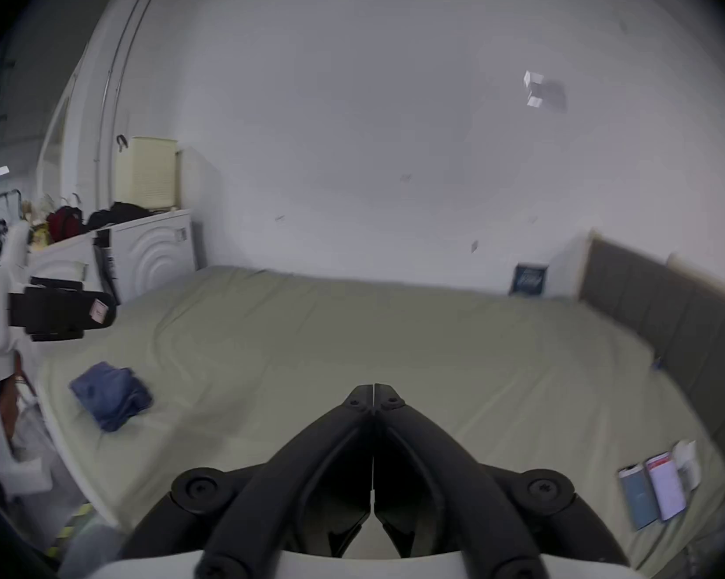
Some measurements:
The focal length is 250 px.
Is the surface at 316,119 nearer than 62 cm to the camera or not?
no
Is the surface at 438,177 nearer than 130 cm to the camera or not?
yes
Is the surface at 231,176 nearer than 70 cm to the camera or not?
no
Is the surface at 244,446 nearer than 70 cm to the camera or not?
yes
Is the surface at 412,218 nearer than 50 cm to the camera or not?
no
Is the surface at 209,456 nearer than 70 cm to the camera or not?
yes
